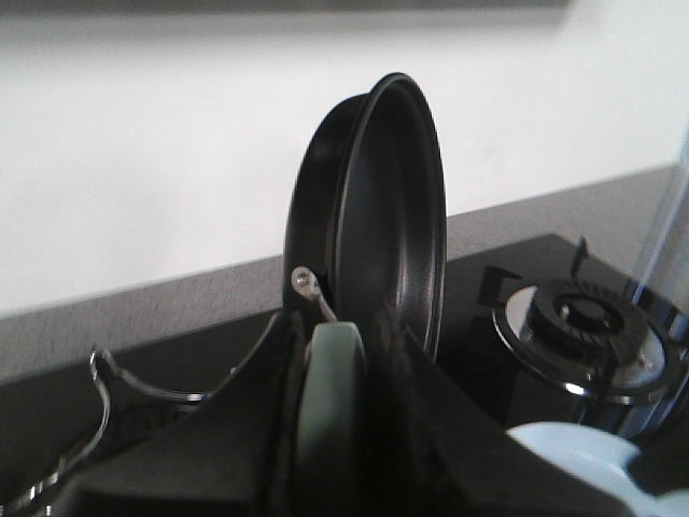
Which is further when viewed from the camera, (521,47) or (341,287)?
(521,47)

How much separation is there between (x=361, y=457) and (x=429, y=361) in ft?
0.069

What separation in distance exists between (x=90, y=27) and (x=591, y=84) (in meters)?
0.691

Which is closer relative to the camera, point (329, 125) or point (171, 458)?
point (171, 458)

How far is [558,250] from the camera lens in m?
0.697

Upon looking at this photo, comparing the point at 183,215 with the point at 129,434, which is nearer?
the point at 129,434

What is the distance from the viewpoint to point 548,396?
18.54 inches

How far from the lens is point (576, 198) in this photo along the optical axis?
0.839m

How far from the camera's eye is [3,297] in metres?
0.516

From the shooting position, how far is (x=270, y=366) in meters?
0.093

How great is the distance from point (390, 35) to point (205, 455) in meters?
0.592

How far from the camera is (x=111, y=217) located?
529 mm

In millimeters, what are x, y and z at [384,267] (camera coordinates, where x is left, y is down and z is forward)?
(-23, 19, 303)

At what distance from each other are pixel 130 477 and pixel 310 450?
4.1 centimetres

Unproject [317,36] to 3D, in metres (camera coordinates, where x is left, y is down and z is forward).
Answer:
(0.029, -0.207, 0.553)

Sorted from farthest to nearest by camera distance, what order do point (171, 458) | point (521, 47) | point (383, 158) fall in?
point (521, 47)
point (383, 158)
point (171, 458)

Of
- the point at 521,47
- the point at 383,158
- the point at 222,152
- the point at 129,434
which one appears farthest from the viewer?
the point at 521,47

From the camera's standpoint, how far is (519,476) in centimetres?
6.2

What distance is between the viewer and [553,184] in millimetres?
873

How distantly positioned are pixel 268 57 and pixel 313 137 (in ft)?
1.238

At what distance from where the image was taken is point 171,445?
0.211 ft

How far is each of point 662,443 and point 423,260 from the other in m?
0.192

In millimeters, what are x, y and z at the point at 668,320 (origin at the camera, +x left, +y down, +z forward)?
(-347, 92, 572)
